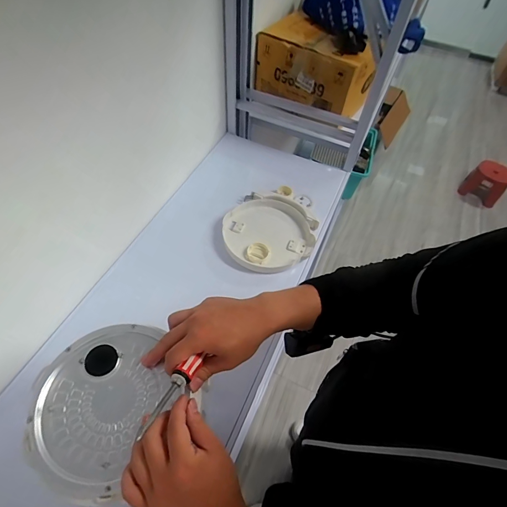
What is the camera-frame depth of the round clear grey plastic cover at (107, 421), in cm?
39.6
